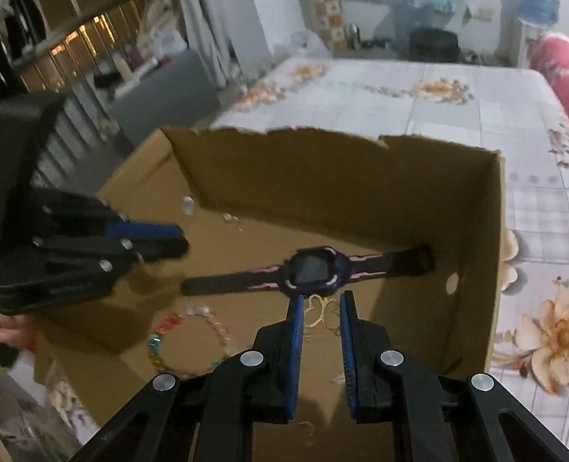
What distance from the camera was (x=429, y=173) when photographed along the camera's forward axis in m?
0.166

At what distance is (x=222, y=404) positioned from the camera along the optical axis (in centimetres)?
6.3

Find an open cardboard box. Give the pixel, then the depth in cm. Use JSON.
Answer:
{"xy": [341, 176], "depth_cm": 21.0}

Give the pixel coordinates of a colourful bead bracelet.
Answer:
[184,337]

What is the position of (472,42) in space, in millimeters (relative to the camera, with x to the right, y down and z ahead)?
(1132, -1207, 1268)

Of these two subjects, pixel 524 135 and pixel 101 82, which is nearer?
pixel 524 135

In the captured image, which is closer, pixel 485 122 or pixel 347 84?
pixel 485 122

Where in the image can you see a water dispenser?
(536, 5)

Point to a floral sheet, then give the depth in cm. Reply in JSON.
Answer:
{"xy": [460, 95], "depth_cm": 35.3}

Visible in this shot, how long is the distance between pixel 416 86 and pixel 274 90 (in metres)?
0.255

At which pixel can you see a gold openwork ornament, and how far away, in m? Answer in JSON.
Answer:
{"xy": [325, 314], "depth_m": 0.220}

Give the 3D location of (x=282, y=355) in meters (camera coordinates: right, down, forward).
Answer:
(-0.001, 0.038, 0.083)

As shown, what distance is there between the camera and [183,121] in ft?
4.846

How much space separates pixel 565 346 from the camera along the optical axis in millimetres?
125

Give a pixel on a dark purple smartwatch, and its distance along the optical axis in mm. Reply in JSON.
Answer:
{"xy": [313, 273], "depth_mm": 230}

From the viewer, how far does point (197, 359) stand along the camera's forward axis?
22.8cm

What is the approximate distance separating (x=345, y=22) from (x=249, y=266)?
199.1cm

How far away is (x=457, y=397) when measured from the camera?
58mm

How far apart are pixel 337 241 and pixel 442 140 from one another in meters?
0.135

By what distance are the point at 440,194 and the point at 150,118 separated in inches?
60.13

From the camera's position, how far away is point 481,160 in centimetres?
13.6

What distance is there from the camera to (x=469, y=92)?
1.156ft
